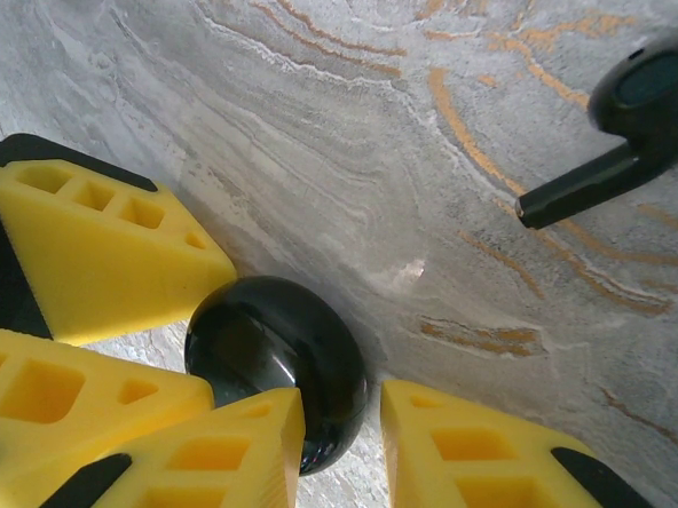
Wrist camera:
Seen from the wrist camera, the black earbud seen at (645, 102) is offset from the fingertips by 0.034m right.
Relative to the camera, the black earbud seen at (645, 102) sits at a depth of 0.050m.
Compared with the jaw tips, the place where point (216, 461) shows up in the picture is lower.
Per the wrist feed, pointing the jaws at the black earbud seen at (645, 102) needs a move up.
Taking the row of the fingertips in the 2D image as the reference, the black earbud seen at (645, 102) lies above it.
